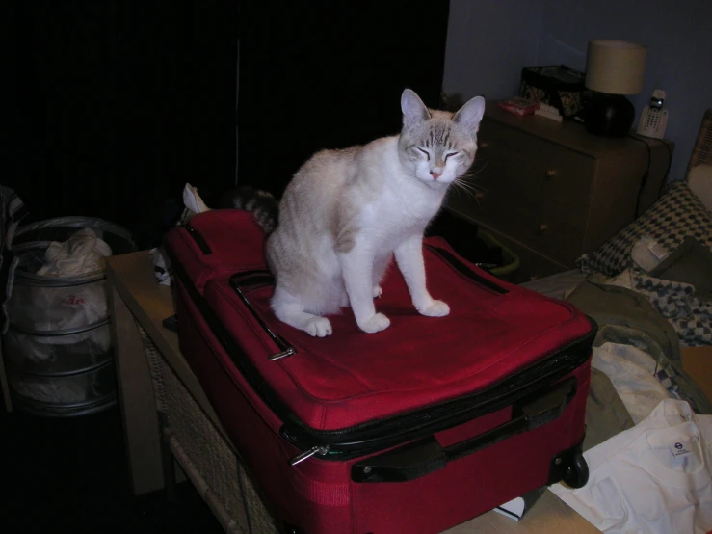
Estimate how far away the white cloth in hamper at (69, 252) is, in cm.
205.1
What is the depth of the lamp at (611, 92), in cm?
250.4
